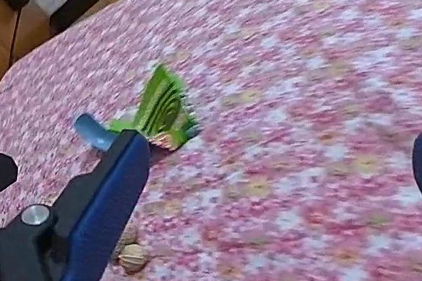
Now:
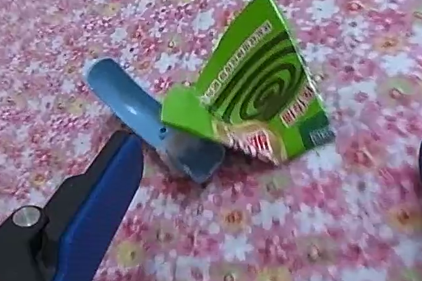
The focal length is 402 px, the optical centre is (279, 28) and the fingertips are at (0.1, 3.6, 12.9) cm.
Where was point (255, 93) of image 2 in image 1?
[162, 117]
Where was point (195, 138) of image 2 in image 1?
[147, 141]
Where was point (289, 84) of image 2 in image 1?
[176, 108]
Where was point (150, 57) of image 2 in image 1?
[111, 113]
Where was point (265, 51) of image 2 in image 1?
[164, 94]
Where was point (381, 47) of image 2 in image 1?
[225, 82]
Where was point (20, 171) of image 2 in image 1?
[37, 196]
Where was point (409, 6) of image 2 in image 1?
[242, 57]
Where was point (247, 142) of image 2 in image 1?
[160, 142]
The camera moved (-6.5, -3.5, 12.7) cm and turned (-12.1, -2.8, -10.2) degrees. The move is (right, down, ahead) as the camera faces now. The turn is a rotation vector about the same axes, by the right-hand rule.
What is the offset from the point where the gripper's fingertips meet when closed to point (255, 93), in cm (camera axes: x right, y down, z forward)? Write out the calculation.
In image 1: (162, 117)
Lens distortion: small
Corrected for the turn = (162, 117) rotated by (12.1, 2.8, 10.2) degrees = (179, 11)
Disparity in y = 11 - 93 = -82 px
Pixels from centre = 11 - 28 = -17 px
Depth = (focal length · move down - pixels from centre · move ahead) / disparity = (402 · (-3.5) - (-17) · 12.7) / (-82) = (-1407 - (-215.9)) / (-82) = -1191.1 / (-82) = 14.5 cm
Right of the camera = (x - centre x) · depth / focal length = (255 - 279) · 14.5 / 402 = -0.9 cm
Down from the camera = (y - centre y) · depth / focal length = (93 - 28) · 14.5 / 402 = 2.3 cm
From the fingertips = (right, down, depth) - fingertips = (-0.9, 2.3, 14.5) - (0.1, 3.6, 12.9) = (-1.0, -1.3, 1.6) cm
Would closing now pinch that exact spot? no
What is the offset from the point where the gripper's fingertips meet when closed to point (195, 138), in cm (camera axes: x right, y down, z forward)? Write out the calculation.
In image 1: (147, 141)
Lens distortion: noticeable, but triangulation still works here
Corrected for the turn = (147, 141) rotated by (12.1, 2.8, 10.2) degrees = (162, 31)
Disparity in y = 31 - 138 = -107 px
Pixels from centre = 31 - 28 = 3 px
Depth = (focal length · move down - pixels from centre · move ahead) / disparity = (402 · (-3.5) - 3 · 12.7) / (-107) = (-1407 - 38.1) / (-107) = -1445.1 / (-107) = 13.5 cm
Right of the camera ≈ -2.9 cm
Down from the camera ≈ 3.9 cm
From the fingertips = (right, down, depth) - fingertips = (-2.9, 3.9, 13.5) - (0.1, 3.6, 12.9) = (-3.0, 0.3, 0.6) cm
Would closing now pinch that exact spot? maybe
